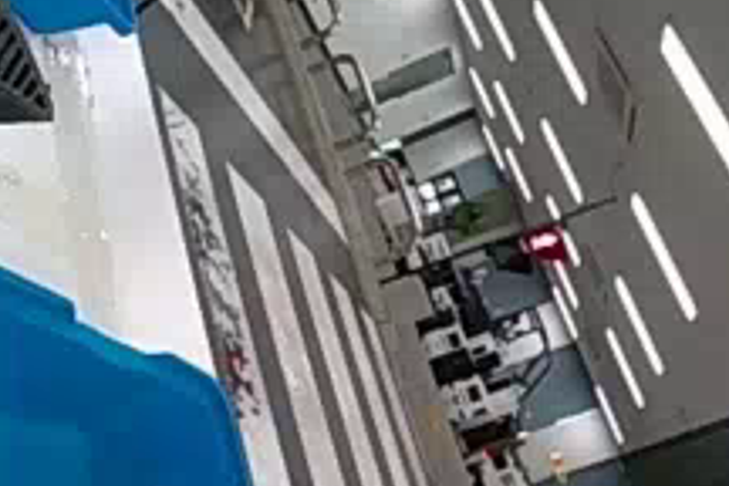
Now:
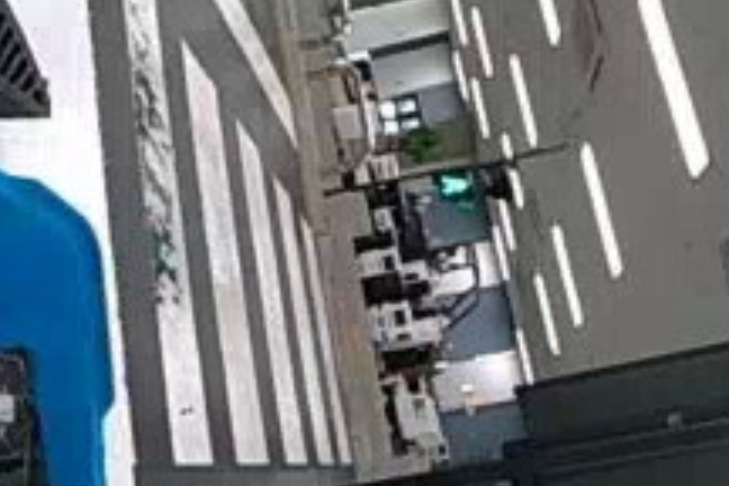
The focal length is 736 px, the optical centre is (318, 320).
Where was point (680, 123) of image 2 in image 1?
[728, 158]
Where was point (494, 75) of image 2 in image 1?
[527, 142]
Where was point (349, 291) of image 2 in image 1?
[419, 375]
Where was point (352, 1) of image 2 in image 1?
[377, 97]
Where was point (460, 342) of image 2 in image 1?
[538, 409]
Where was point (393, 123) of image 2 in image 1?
[434, 202]
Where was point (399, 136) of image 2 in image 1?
[443, 214]
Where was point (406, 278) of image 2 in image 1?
[474, 353]
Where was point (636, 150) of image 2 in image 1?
[687, 191]
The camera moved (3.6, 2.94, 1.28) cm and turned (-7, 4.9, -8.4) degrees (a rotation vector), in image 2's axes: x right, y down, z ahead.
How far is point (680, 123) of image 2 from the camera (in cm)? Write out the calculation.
In image 1: (728, 158)
Lens distortion: small
Corrected for the turn = (728, 158) rotated by (7, -4.9, 8.4) degrees = (685, 128)
Shift in x = 685 - 680 = 5 px, too small to triangulate
Estimated depth ~ 433.6 cm
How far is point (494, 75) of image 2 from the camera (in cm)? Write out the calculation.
In image 1: (527, 142)
Lens distortion: small
Corrected for the turn = (527, 142) rotated by (7, -4.9, 8.4) degrees = (497, 78)
Shift in x = 497 - 494 = 3 px, too small to triangulate
Estimated depth ~ 661.7 cm
